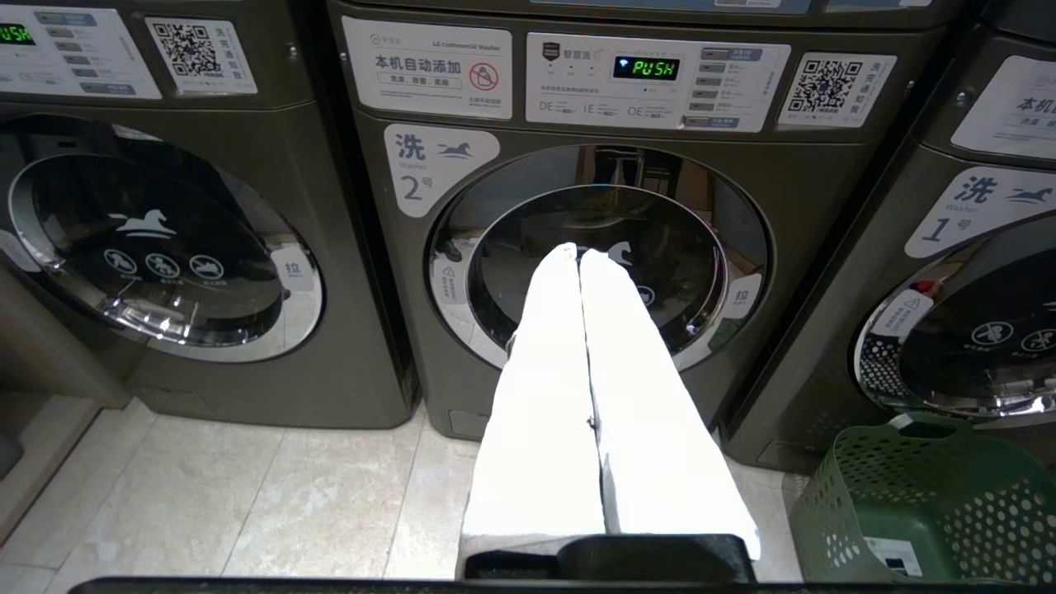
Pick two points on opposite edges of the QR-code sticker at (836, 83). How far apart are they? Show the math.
True size ≈ 8.6 cm
Edges: (835, 126), (838, 53)
Size in the image = √((838 - 835)² + (126 - 53)²) = 73 px
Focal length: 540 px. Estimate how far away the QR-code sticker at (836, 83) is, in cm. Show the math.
Distance from the camera = focal length · true size / size in the image = 540 · 8.6 / 73 = 63.6 cm
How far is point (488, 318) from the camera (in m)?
0.96
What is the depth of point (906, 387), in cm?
94.7
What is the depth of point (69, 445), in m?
1.28
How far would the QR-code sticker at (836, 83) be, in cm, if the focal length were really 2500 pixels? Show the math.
Distance from the camera = focal length · true size / size in the image = 2500 · 8.6 / 73 = 294.5 cm
